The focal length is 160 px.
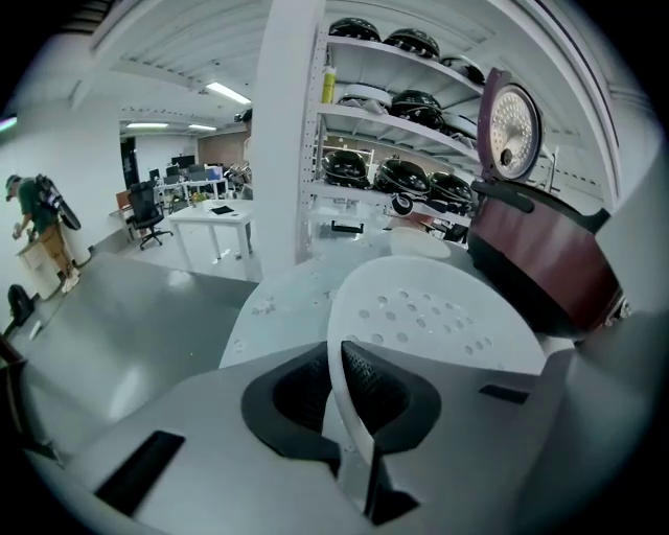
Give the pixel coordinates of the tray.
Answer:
[439,315]

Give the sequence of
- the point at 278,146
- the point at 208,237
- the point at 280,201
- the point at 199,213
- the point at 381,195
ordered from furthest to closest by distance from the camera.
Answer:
the point at 208,237 → the point at 199,213 → the point at 381,195 → the point at 280,201 → the point at 278,146

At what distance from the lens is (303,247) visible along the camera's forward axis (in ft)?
3.307

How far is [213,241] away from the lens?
1.734m

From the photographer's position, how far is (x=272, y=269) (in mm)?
1027

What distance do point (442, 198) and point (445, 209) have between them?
262 millimetres

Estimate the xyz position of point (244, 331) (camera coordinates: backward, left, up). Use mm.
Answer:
(-132, 86, -62)

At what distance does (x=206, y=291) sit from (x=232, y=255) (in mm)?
1037

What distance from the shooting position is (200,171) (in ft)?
10.352

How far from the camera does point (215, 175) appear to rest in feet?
10.979

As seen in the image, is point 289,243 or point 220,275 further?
point 220,275

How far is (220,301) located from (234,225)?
58.6 centimetres

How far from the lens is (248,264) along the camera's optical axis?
4.193 feet

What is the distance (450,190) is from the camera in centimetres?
89.1

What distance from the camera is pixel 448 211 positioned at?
943mm

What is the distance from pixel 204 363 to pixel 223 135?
731.6cm

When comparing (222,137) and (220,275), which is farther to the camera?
(222,137)

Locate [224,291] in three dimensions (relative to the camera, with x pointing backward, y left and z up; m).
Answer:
(-1.102, 0.873, -0.191)
